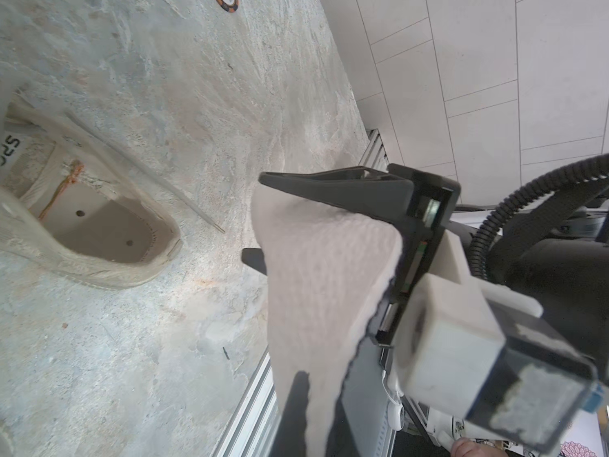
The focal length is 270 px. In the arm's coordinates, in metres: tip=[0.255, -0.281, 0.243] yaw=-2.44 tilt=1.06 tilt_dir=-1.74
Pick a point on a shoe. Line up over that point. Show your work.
Shoe: at (32, 192)
Where the gripper would land: (312, 378)
Offset right in the picture ≈ -0.051 m
Offset up in the picture ≈ 0.081 m
Picture right, in the arm's axes = (cos(yaw), sin(yaw)) = (cos(-2.44), sin(-2.44)) = (-0.764, -0.645)
Picture up, in the arm's axes = (-sin(yaw), cos(yaw)) = (0.645, -0.764)
Move = offset right × picture right + offset up × picture up = -0.051 × (-0.764, -0.645) + 0.081 × (0.645, -0.764) = (0.091, -0.029) m
Target = tip + move = (0.255, -0.281) + (0.091, -0.029) = (0.346, -0.310) m
Length of the move = √(0.091² + (-0.029)²) = 0.096 m
Lined up before the move (within 0.02 m)? 0.096 ≥ 0.02, so no
